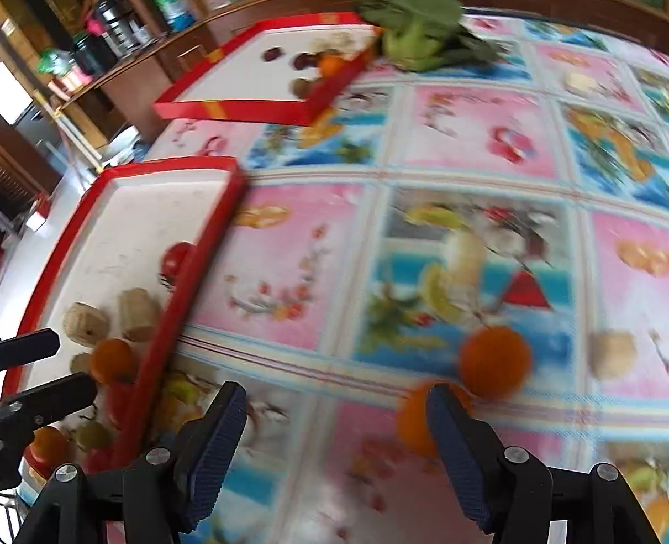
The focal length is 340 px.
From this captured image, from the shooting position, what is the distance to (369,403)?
0.17 metres

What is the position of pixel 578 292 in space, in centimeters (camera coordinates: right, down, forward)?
(14.5, 0.9, 16.4)

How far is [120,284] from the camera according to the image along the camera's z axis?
0.842 ft

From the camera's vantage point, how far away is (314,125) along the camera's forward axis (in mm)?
304

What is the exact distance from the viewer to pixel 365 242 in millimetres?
219

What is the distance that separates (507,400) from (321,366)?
0.342ft

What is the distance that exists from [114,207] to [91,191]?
0.119 ft

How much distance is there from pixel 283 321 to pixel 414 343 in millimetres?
80

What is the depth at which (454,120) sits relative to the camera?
26.1 centimetres

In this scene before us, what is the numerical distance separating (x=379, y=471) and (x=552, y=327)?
0.402 feet

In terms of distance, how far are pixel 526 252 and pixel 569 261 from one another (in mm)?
30

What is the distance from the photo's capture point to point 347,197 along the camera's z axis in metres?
0.24

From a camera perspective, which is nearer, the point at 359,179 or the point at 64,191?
the point at 359,179

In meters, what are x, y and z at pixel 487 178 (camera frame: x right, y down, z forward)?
(0.109, -0.068, 0.221)

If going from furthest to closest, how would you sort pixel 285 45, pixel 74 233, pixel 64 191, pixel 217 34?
pixel 64 191 > pixel 217 34 > pixel 285 45 > pixel 74 233

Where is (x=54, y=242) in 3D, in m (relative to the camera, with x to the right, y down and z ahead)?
(-2.144, -0.277, 1.952)

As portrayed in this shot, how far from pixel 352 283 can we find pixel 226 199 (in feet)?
0.39

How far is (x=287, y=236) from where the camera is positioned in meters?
0.24

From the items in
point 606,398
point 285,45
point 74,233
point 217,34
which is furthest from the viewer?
point 217,34

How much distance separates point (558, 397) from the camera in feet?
0.46

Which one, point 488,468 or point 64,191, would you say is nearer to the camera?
point 488,468

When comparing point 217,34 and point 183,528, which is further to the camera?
point 217,34

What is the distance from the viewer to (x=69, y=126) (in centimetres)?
140.3
